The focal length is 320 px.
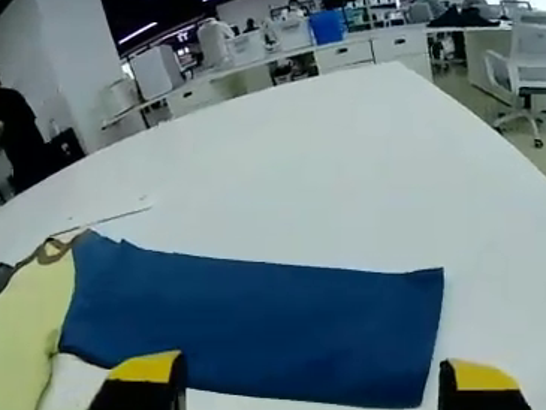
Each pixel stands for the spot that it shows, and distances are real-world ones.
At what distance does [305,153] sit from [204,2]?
23.070 feet

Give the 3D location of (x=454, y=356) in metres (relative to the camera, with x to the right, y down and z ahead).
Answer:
(0.087, 0.075, 0.123)

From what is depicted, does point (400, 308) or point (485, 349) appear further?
point (400, 308)

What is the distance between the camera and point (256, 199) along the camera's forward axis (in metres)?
0.33

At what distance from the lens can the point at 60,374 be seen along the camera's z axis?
19.1 centimetres

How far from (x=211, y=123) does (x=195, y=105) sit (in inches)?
67.99

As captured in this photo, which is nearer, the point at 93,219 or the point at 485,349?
the point at 485,349

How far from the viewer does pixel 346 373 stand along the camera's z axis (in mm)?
139

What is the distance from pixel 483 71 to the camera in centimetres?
223.5

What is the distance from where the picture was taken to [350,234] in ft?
0.76

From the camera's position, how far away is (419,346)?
0.447 feet

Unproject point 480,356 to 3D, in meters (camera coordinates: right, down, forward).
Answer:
(0.100, 0.075, 0.116)

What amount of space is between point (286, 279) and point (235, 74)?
2847 millimetres

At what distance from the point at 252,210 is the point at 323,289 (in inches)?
5.39

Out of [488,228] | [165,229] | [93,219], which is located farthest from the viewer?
[93,219]

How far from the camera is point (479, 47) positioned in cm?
193.0

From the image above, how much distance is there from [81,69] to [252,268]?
3.29 metres

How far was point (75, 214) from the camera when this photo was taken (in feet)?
1.71

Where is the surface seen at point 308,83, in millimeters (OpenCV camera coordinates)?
(91, -328, 799)

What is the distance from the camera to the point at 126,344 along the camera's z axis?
202 mm

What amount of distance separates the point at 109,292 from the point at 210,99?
221.5 cm

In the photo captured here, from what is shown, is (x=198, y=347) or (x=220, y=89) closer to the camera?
(x=198, y=347)

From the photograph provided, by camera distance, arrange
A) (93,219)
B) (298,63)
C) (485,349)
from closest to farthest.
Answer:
(485,349) → (93,219) → (298,63)
